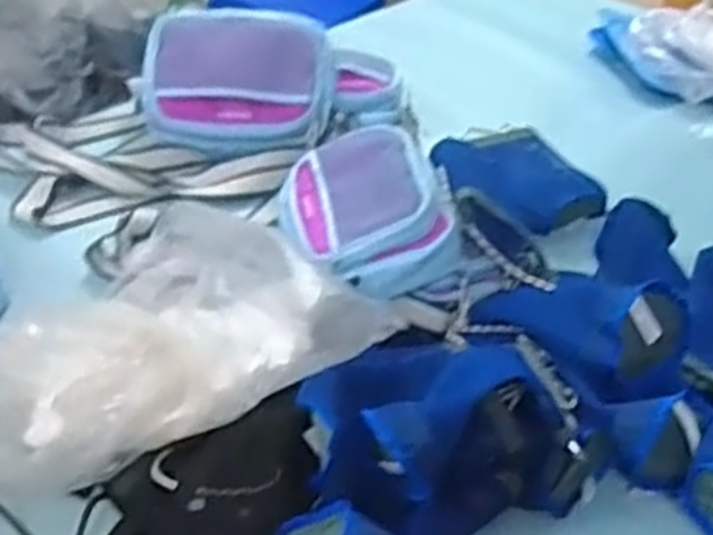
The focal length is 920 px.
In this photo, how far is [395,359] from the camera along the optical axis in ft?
2.777

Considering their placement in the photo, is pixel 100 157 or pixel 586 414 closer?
pixel 586 414

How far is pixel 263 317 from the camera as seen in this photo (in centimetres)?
80.1

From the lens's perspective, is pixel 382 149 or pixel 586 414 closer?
pixel 586 414

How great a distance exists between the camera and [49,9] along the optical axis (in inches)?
84.82

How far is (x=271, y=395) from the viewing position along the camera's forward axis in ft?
2.418

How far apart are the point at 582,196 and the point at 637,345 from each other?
36.0cm

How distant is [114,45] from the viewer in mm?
2295

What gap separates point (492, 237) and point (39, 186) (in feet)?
1.632

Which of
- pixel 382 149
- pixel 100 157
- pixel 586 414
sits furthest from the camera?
pixel 100 157

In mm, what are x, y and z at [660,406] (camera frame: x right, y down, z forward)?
(254, 116, 743)

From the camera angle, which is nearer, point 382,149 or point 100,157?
point 382,149

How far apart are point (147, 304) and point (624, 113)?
0.830 meters

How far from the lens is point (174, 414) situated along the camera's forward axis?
2.338ft

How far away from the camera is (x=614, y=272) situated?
94.2 cm

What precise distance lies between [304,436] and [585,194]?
53.0 centimetres

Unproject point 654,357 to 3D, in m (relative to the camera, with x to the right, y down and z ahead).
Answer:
(0.268, 0.081, 0.801)

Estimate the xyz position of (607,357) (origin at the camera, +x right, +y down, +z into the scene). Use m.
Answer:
(0.218, 0.079, 0.775)

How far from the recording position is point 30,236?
1035 mm

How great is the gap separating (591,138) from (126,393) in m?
0.841

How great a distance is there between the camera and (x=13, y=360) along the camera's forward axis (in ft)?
2.607

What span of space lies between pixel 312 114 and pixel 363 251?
29.9cm

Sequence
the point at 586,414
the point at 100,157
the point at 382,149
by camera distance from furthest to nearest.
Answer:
the point at 100,157 → the point at 382,149 → the point at 586,414
